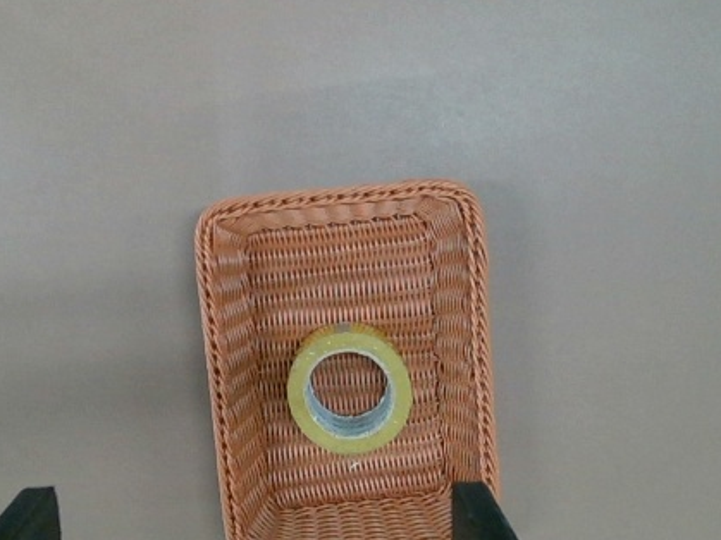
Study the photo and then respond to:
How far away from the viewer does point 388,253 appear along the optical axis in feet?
2.04

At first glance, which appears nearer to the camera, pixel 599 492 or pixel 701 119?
pixel 701 119

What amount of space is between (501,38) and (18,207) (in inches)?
18.75

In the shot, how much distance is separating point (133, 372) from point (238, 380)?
0.371 ft

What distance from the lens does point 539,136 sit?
615 millimetres

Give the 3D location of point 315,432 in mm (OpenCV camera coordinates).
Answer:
(-42, 148, 610)

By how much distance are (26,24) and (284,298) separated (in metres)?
0.35

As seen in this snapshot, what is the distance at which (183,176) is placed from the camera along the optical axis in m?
0.61

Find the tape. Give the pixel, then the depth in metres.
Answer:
(350, 389), 0.642 metres

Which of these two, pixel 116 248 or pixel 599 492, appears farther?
pixel 599 492

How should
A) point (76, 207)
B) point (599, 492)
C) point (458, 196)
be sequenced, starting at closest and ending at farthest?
point (458, 196) < point (76, 207) < point (599, 492)

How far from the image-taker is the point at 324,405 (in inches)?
25.26

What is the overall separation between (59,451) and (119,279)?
0.615ft

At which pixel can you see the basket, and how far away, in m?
(219, 356), 0.577 m

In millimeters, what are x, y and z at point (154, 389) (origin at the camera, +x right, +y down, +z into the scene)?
(-202, 117, 638)

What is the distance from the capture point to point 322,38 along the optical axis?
59.6 cm

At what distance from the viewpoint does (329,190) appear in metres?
0.57

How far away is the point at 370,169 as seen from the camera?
2.017 ft

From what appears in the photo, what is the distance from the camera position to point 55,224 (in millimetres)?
612
